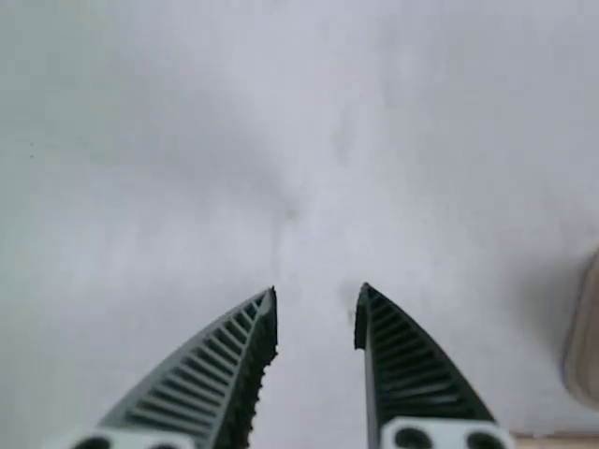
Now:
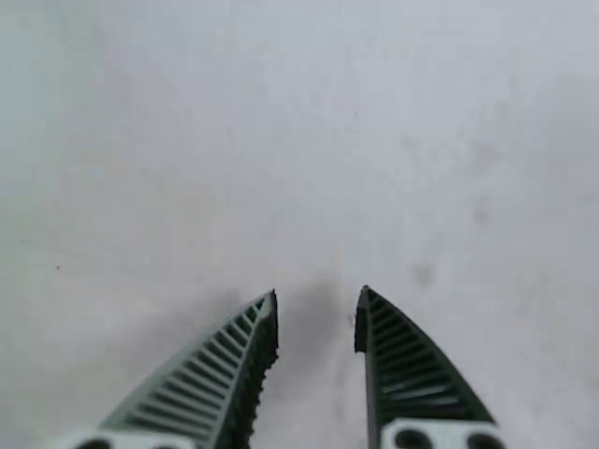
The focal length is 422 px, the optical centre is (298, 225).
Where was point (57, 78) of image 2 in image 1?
out of view
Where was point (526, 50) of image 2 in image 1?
out of view
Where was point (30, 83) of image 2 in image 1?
out of view
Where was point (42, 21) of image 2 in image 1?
out of view
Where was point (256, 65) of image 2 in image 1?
out of view
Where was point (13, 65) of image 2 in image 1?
out of view
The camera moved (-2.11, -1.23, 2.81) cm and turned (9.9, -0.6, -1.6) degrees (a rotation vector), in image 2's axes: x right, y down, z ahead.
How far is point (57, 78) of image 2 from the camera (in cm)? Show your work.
In image 1: out of view, so can't triangulate
Estimated depth: about 16.3 cm
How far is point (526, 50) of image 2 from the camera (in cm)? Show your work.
In image 1: out of view, so can't triangulate
Estimated depth: about 16.8 cm
